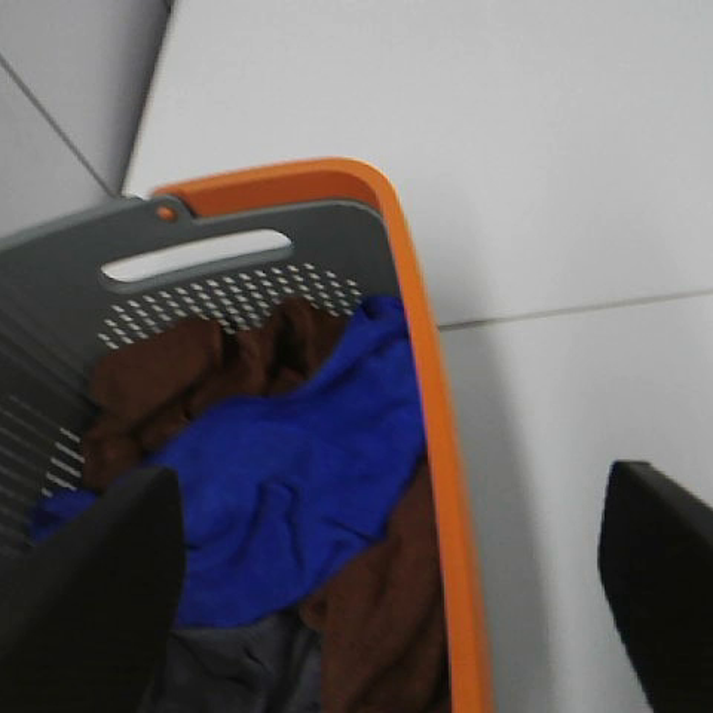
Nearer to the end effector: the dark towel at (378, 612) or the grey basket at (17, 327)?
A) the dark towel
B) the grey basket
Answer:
A
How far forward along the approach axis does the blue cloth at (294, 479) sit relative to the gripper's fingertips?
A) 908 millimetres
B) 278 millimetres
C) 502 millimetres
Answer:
B
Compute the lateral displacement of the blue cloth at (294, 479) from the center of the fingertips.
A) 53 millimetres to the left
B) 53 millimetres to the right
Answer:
A
